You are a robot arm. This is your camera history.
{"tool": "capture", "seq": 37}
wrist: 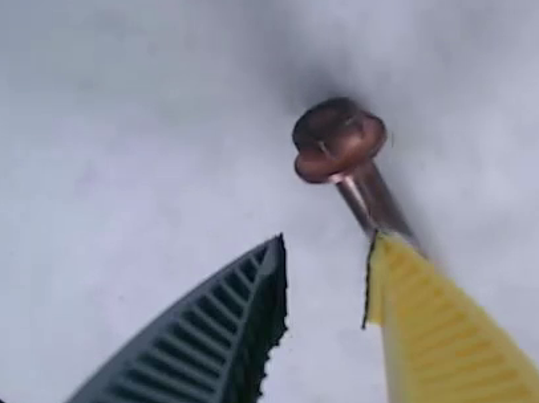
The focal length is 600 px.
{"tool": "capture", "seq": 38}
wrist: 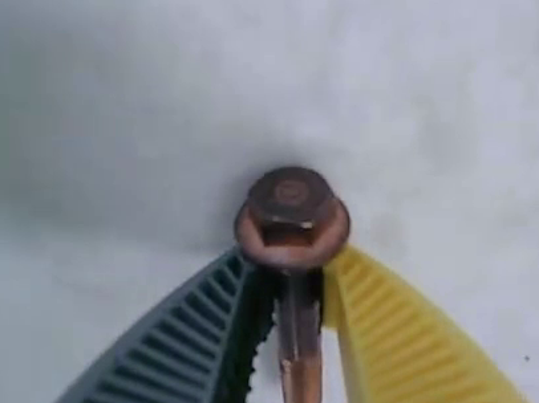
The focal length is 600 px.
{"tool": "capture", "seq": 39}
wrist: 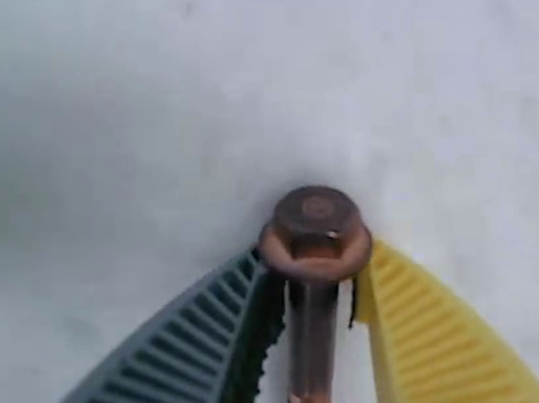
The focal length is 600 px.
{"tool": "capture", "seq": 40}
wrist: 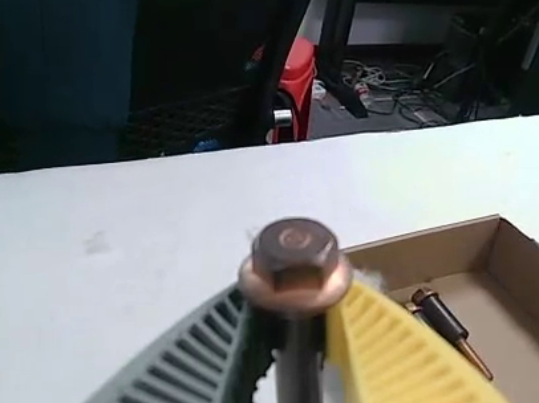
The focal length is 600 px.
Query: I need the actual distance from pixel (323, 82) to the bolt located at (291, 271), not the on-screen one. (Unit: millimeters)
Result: 2018
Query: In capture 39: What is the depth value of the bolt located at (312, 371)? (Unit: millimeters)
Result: 124
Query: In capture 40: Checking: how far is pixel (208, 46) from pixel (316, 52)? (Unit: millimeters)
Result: 1462
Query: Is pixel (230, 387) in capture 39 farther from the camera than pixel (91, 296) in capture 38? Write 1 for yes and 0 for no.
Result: 0
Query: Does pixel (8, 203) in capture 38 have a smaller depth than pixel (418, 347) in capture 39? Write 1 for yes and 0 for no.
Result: 0
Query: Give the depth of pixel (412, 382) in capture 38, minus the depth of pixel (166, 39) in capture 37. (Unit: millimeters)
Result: -42
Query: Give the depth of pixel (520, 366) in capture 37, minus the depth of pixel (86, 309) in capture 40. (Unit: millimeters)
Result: -299
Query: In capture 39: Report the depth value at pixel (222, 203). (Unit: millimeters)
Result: 122
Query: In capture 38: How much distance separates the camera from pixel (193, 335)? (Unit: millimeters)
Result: 99
